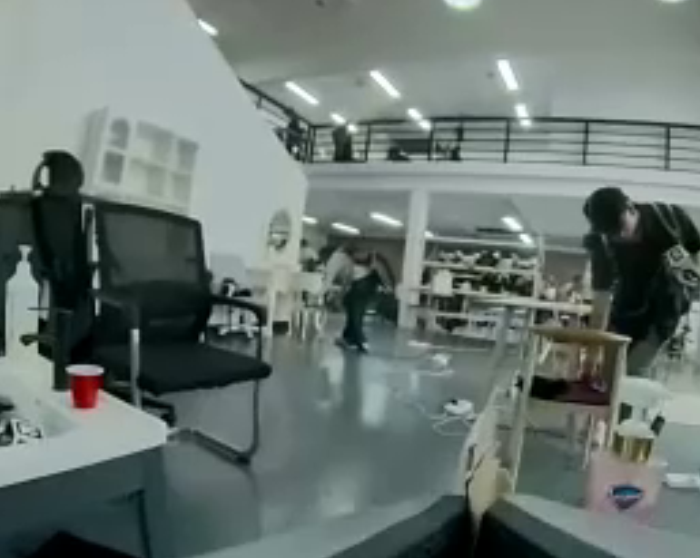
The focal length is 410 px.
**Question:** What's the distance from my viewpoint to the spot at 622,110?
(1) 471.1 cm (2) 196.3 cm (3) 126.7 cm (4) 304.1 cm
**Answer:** (1) 471.1 cm

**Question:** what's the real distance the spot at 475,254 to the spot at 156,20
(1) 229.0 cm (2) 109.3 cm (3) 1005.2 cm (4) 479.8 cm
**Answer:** (4) 479.8 cm

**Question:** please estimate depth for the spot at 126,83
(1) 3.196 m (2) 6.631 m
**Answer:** (1) 3.196 m

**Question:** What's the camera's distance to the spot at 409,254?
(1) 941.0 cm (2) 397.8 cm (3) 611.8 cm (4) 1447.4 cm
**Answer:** (3) 611.8 cm

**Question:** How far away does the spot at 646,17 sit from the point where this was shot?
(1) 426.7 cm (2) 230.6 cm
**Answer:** (1) 426.7 cm

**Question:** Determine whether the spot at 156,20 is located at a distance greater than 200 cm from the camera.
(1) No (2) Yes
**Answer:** (2) Yes

